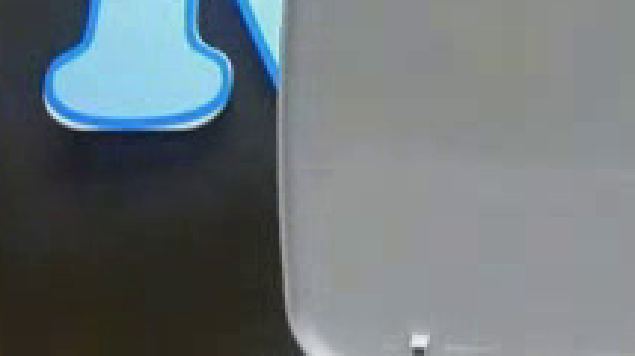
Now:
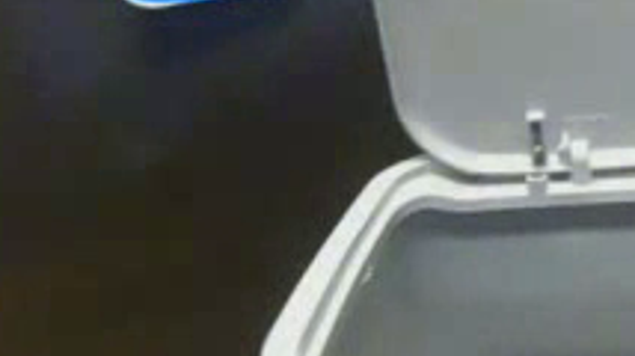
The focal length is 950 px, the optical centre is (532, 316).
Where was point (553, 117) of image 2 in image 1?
[437, 345]
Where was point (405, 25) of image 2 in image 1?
[305, 234]
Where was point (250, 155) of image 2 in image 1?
[145, 285]
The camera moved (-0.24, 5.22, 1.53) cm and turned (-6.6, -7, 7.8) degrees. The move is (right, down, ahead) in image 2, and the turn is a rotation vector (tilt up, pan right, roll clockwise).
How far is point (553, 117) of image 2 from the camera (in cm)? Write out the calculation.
Same point in image 1: (437, 345)
Lens distortion: too large to triangulate
Depth by eye ≈ 33.4 cm
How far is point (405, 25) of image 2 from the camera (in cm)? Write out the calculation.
Same point in image 1: (305, 234)
Lens distortion: too large to triangulate
Depth by eye ≈ 31.6 cm
